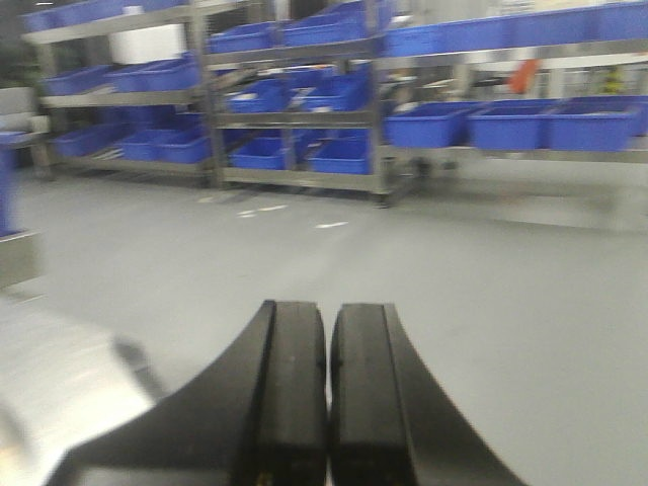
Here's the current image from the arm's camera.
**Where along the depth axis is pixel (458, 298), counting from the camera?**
roughly 1.93 metres

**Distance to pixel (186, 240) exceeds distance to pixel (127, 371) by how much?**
roughly 2.34 metres

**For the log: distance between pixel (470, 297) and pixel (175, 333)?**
roughly 1.15 metres

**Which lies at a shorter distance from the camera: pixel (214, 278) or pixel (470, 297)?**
pixel (470, 297)

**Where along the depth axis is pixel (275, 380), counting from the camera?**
roughly 0.09 metres

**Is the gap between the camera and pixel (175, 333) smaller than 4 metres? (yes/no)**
yes

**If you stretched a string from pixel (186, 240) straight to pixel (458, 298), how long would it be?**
roughly 1.55 metres

